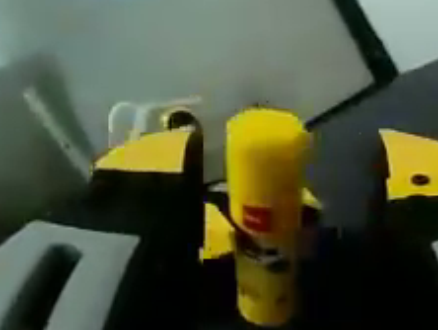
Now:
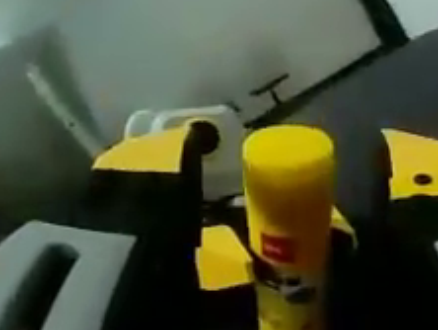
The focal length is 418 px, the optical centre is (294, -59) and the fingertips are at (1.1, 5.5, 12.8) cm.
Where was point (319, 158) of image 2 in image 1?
[299, 136]
